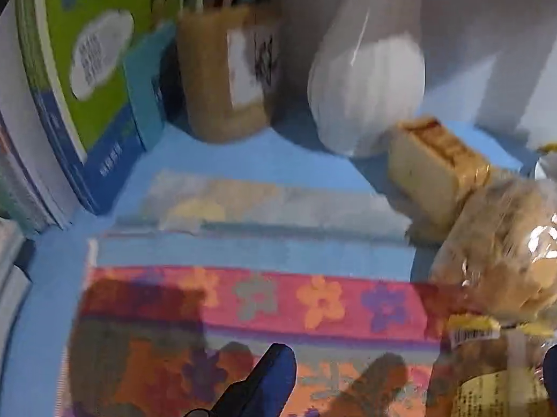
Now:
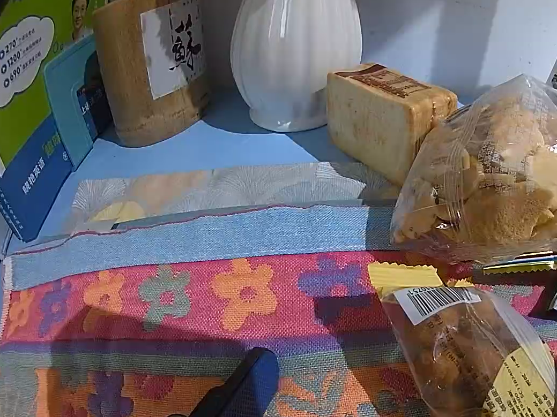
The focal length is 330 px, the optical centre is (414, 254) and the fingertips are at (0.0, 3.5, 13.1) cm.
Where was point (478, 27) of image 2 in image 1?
[526, 80]
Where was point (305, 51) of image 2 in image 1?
[376, 98]
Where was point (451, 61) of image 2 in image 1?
[497, 106]
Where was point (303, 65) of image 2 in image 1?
[373, 109]
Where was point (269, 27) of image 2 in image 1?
[348, 72]
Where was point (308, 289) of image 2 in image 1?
[367, 306]
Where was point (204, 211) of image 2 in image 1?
[283, 227]
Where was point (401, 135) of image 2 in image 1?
[447, 192]
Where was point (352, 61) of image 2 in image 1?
[414, 109]
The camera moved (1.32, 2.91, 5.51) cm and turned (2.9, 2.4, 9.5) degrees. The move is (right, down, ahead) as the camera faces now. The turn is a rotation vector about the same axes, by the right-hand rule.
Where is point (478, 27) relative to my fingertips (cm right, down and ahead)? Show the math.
Match in image 1: (526, 80)
Lens distortion: too large to triangulate
Depth ≈ 23.8 cm
Right of the camera ≈ 5.7 cm
Down from the camera ≈ -20.3 cm
Offset = (right, down, depth) - fingertips = (5.7, -20.3, 23.8) - (0.0, 3.5, 13.1) = (5.7, -23.8, 10.7) cm
Is that point where the fingertips would close? no
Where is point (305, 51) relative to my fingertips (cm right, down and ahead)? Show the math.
Match in image 1: (376, 98)
Lens distortion: too large to triangulate
Depth ≈ 15.6 cm
Right of the camera ≈ -6.3 cm
Down from the camera ≈ -11.7 cm
Offset = (right, down, depth) - fingertips = (-6.3, -11.7, 15.6) - (0.0, 3.5, 13.1) = (-6.3, -15.2, 2.5) cm
Is that point where the fingertips would close? no
